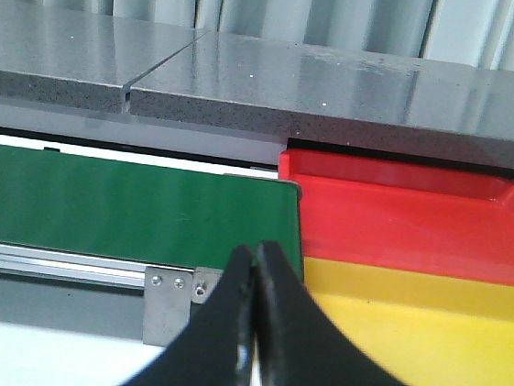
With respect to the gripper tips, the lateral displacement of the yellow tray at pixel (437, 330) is 14.7 centimeters to the right.
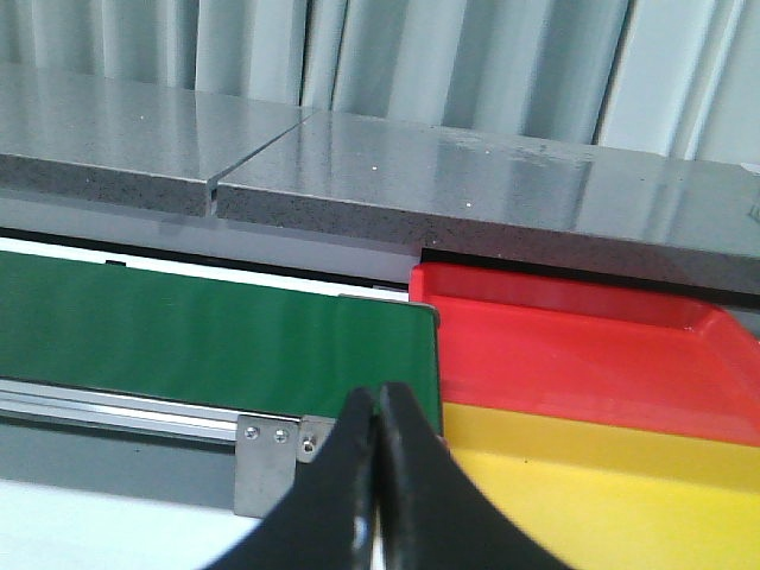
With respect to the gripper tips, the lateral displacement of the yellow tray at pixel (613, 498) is 14.7 centimeters to the right.
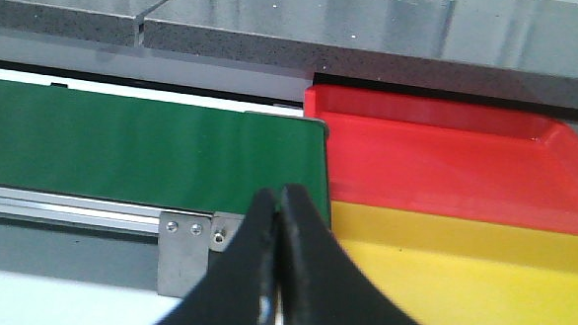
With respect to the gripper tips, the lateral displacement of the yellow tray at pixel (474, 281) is 14.7 centimeters to the right.
